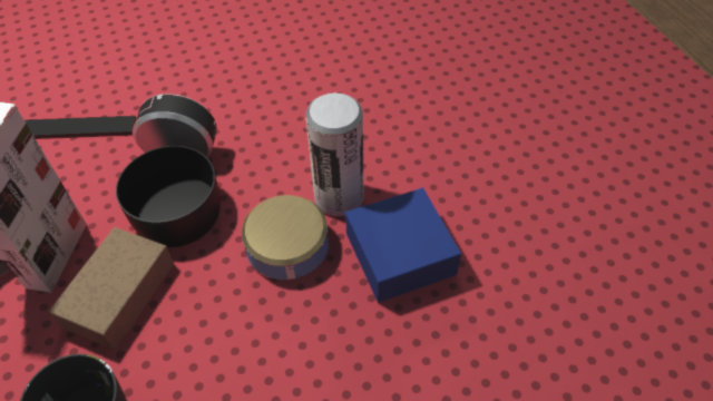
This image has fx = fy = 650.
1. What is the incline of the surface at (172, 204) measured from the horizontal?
0 deg
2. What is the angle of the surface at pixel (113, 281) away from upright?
90 deg
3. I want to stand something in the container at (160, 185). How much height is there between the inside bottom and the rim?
5 cm
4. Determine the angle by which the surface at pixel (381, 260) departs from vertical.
90 deg
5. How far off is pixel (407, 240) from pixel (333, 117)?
14 cm
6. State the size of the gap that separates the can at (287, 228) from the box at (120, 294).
7 cm
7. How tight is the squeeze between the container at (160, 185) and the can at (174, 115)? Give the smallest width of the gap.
1 cm
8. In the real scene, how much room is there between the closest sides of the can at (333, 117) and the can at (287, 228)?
1 cm
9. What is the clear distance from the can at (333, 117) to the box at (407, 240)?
2 cm
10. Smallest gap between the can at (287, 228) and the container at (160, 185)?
4 cm
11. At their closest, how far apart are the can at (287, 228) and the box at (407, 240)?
2 cm
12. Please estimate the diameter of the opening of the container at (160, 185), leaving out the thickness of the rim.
10 cm
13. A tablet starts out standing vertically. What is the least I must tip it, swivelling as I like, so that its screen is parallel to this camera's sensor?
53 deg
